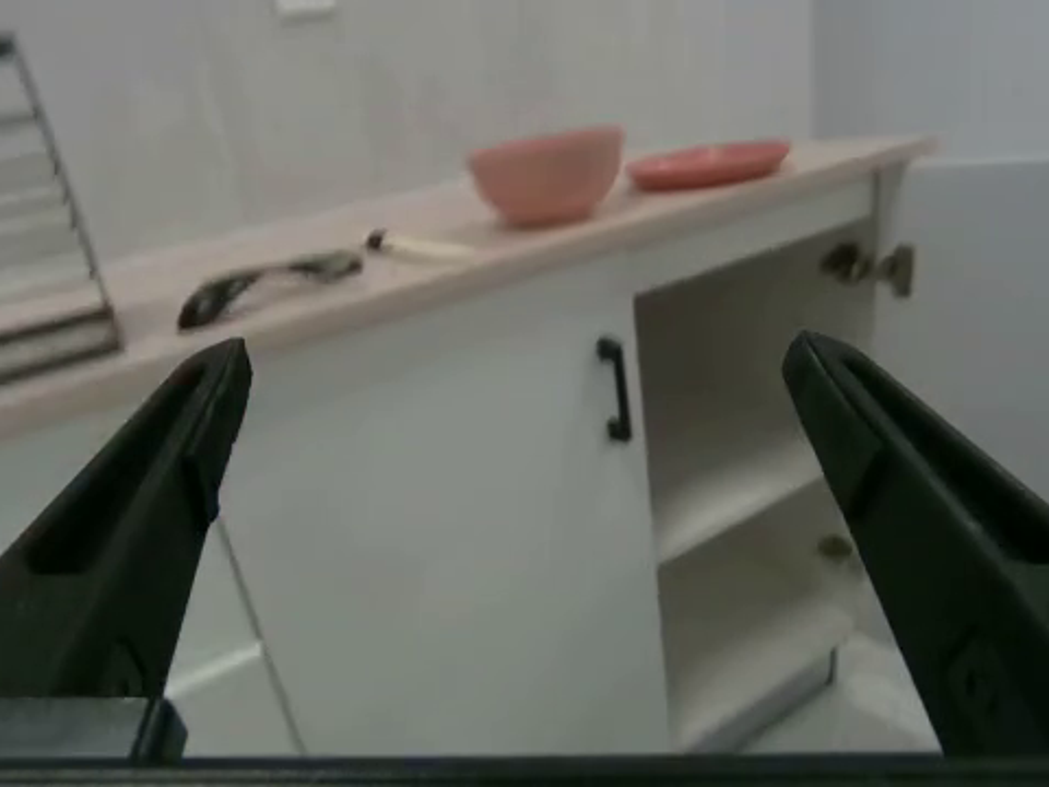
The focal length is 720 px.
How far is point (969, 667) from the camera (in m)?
0.09
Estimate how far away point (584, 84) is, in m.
1.27
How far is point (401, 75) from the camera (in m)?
1.10
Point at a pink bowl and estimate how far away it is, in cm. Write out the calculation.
Location: (545, 178)
Opposite edges: (479, 192), (617, 168)
Span in pixels = sqrt((617 - 479)^2 + (192 - 168)^2) = 140 px
Real span ≈ 12.6 cm
Distance from the camera = focal length * real span / span in pixels = 720 * 12.6 / 140 = 64.8 cm
